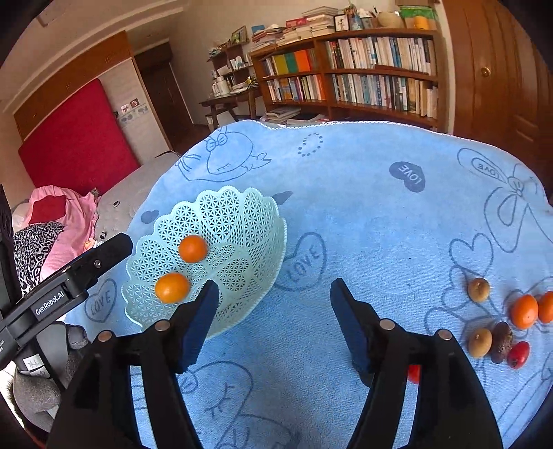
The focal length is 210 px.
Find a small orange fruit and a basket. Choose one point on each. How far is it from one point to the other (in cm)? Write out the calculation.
Small orange fruit: at (193, 248), depth ≈ 26.1 cm
Basket: at (242, 228), depth ≈ 28.5 cm
Gap across the image ≈ 6.8 cm
Depth gap = 28.5 - 26.1 = 2.4 cm
Total distance = √(gap across the image² + depth gap²) = √(6.8² + 2.4²) = 7.2 cm
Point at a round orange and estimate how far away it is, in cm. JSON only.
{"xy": [171, 289], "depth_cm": 21.9}
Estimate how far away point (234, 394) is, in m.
0.15
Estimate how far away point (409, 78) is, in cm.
77.9
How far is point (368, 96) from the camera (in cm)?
108.9
